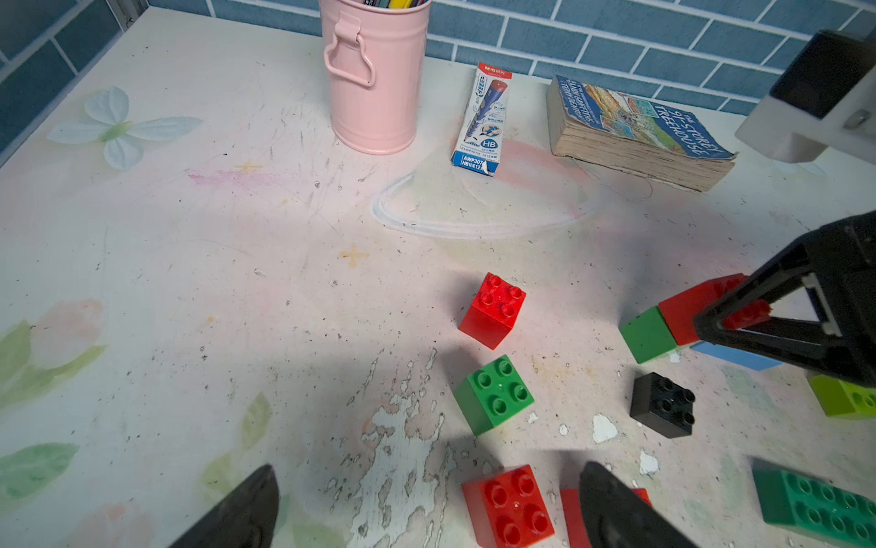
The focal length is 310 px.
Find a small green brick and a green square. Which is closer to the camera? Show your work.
Small green brick: pixel (491, 394), depth ≈ 18.7 cm
Green square: pixel (646, 334), depth ≈ 24.3 cm
Comparison: 18.7 < 24.3
Closer to the camera: small green brick
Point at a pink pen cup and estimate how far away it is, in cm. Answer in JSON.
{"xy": [375, 39], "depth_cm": 24.3}
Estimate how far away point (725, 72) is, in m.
0.485
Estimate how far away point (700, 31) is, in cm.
44.3
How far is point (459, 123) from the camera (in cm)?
37.5
